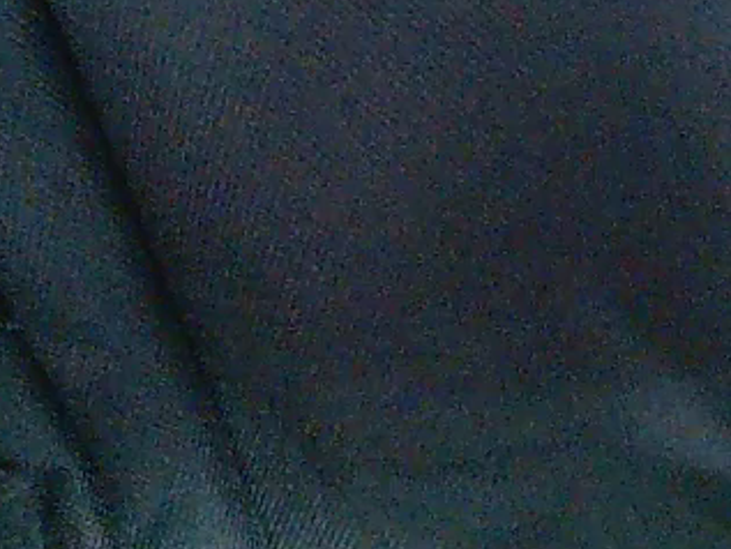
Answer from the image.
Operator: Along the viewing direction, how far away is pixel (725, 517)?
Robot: approx. 10.2 centimeters
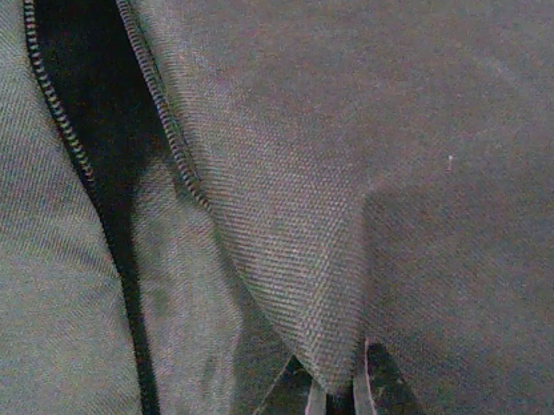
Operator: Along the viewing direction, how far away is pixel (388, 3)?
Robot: approx. 17.9 centimeters
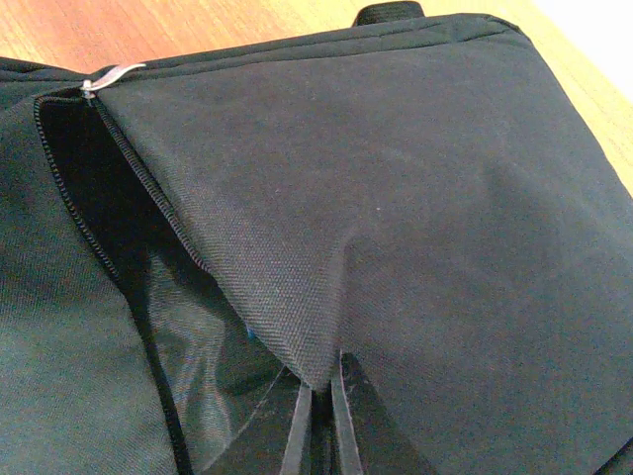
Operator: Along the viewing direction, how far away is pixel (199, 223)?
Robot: approx. 11.8 centimeters
